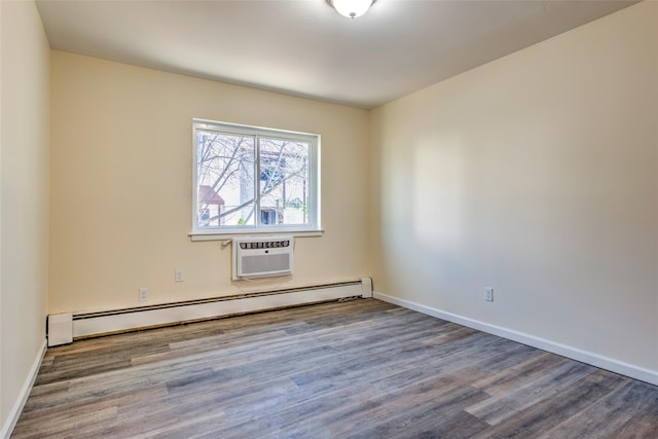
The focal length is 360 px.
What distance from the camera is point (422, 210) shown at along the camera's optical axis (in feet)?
12.6

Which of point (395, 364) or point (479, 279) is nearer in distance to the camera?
point (395, 364)

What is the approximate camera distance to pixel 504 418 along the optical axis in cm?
183

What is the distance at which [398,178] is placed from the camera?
4.16 m

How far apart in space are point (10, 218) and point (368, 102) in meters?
3.52

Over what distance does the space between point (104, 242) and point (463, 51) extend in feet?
11.1

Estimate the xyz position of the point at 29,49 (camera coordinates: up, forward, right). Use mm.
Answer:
(991, 2105, -1751)

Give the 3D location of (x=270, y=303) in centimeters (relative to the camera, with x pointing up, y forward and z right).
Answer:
(-91, 389, -63)

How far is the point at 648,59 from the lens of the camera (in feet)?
7.28

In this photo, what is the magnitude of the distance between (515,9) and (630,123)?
104 cm

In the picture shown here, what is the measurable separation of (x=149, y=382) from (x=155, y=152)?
2015 millimetres

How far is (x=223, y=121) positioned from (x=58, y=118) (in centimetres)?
135

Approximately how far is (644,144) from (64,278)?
4.29 meters

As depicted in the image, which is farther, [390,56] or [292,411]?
[390,56]

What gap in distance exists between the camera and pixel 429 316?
3.69 m

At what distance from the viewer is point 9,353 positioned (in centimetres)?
170

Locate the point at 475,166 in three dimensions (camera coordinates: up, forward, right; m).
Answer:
(0.49, 3.28, 1.33)

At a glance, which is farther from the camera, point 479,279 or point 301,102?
point 301,102

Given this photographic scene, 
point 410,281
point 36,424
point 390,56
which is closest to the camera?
point 36,424

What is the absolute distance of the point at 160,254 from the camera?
3340 mm

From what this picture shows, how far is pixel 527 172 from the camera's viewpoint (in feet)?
9.41

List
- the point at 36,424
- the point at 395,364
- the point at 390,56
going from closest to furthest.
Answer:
the point at 36,424 < the point at 395,364 < the point at 390,56

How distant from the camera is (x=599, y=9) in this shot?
7.54 feet
